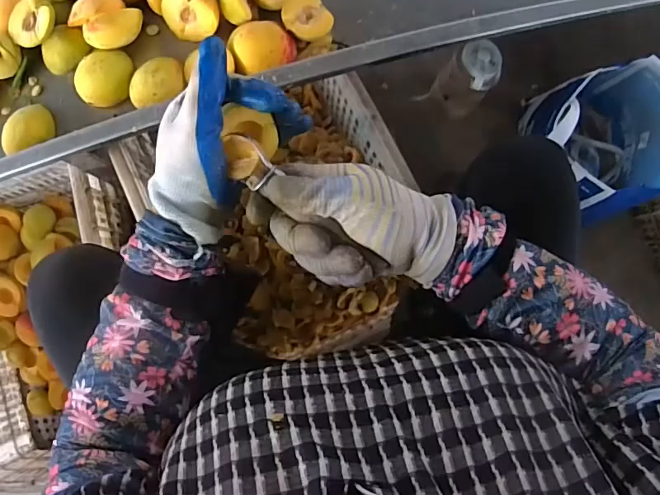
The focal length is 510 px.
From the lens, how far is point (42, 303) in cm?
42.9

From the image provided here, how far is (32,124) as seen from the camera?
500 mm

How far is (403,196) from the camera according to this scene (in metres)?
0.351

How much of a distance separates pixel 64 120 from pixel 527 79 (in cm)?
95.2

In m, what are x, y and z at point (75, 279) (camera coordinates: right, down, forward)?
(-0.237, 0.034, 0.438)

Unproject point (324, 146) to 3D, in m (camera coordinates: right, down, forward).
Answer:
(-0.007, -0.173, 0.866)

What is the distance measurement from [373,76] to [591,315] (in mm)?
759

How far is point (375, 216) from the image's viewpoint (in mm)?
338

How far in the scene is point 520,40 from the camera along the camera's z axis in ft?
3.584

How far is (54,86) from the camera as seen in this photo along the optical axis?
1.742 feet

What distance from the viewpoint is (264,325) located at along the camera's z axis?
2.569 feet

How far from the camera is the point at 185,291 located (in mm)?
366

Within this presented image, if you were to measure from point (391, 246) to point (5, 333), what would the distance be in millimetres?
847

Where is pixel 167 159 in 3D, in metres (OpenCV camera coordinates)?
(-0.116, -0.063, 0.349)

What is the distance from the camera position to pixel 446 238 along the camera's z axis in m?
0.358
